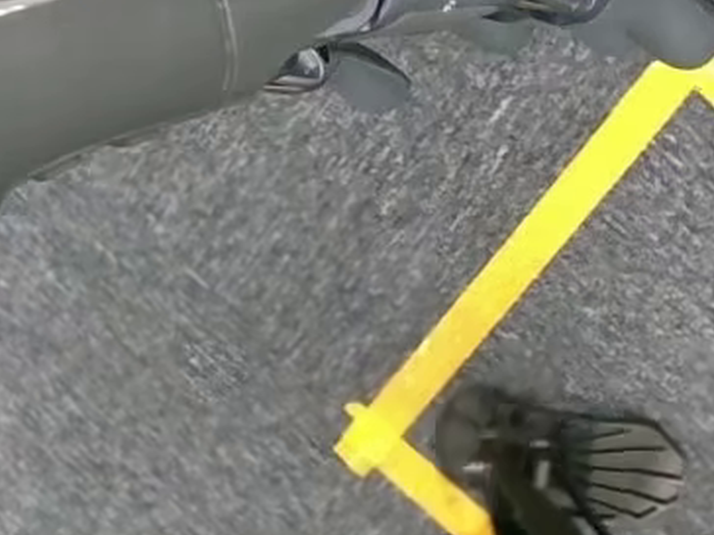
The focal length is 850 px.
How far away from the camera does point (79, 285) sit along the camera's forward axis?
67.8 centimetres

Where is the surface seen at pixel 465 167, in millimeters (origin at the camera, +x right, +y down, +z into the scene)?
(72, -65, 547)

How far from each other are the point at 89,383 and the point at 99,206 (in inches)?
5.47

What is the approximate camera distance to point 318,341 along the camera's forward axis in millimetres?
615

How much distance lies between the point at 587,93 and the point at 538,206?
0.08m

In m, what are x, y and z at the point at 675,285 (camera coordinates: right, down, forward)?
(0.202, 0.012, 0.512)

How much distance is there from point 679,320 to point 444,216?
0.550 feet

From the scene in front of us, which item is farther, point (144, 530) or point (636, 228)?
point (144, 530)

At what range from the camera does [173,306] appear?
2.139 ft

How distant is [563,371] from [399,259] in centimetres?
13.4

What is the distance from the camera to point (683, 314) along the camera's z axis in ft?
1.69

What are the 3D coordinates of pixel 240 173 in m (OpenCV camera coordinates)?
(-0.077, -0.065, 0.608)

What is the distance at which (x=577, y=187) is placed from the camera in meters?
0.51

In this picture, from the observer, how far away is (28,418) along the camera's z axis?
0.72 metres

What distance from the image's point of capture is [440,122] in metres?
0.55

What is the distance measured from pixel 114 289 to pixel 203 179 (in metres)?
0.12

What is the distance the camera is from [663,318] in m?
0.52

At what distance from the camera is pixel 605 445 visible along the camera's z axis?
1.791 ft

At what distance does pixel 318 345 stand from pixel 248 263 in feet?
0.25
